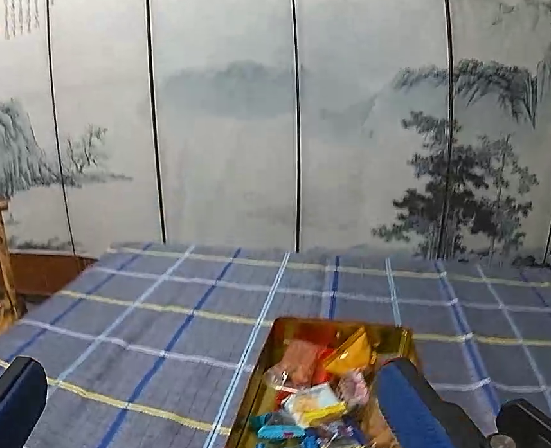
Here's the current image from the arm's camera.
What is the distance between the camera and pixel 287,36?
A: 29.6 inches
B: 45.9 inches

B: 45.9 inches

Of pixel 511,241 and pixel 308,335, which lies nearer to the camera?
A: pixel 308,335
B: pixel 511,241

A: pixel 308,335

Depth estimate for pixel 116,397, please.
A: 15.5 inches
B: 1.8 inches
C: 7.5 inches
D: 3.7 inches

A: 15.5 inches

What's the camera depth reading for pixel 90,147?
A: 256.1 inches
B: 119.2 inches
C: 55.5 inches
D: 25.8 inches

C: 55.5 inches

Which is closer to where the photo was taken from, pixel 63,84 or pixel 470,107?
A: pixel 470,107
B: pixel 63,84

A: pixel 470,107

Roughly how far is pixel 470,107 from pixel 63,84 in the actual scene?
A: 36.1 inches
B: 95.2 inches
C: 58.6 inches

C: 58.6 inches

